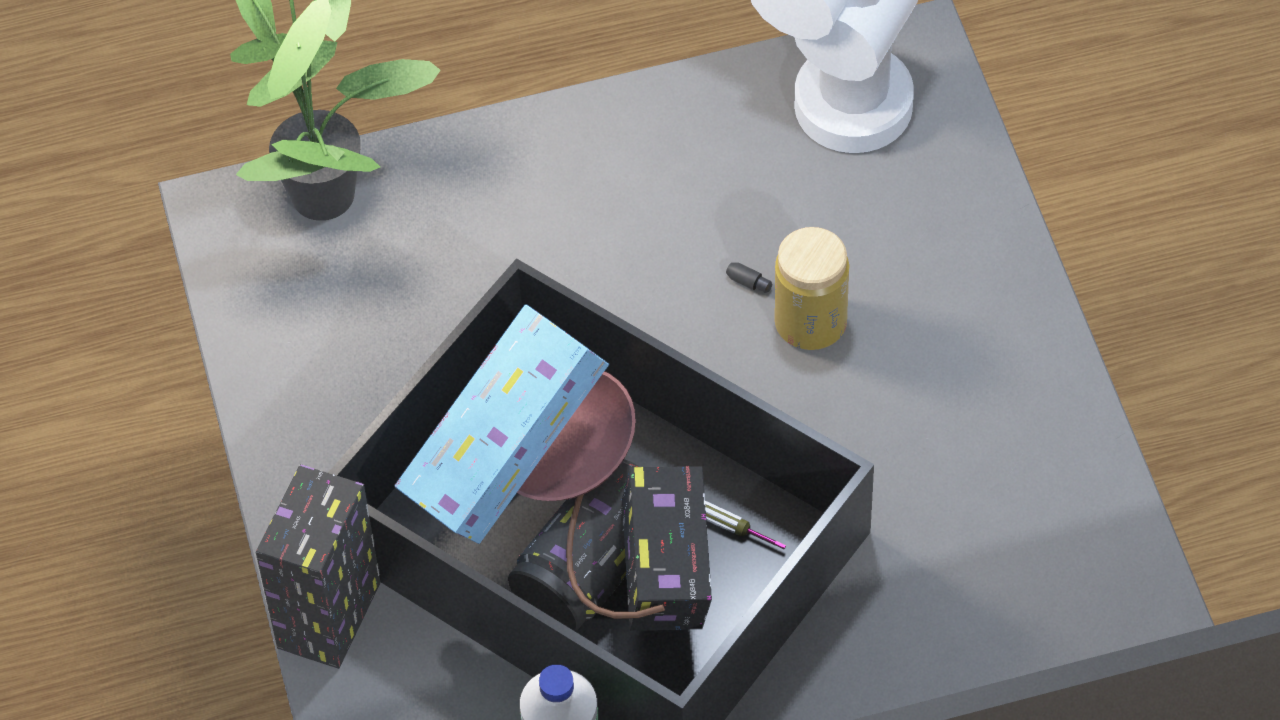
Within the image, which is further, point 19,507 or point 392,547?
point 19,507

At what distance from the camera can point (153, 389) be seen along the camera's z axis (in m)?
4.215

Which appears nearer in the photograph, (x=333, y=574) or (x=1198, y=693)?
(x=1198, y=693)

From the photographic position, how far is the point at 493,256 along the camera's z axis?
3.532 m

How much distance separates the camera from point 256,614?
4046mm

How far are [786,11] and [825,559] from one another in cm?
54.2

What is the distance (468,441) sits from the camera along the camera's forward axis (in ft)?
10.556

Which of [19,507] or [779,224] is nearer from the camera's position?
[779,224]

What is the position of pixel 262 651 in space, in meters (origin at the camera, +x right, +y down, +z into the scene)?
(-0.419, 0.324, 4.020)

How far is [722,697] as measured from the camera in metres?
3.204

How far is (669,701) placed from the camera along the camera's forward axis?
3124 millimetres

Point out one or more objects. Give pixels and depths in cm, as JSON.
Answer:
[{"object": "plug", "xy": [748, 277], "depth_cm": 349.0}, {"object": "box", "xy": [666, 547], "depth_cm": 317.6}]

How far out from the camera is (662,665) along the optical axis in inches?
128.89

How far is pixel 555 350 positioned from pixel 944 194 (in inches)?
21.01

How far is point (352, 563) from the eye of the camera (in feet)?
10.579

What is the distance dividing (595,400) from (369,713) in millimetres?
351

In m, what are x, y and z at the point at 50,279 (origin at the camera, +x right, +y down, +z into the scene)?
(-0.701, -0.096, 4.305)

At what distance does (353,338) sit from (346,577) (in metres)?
0.340
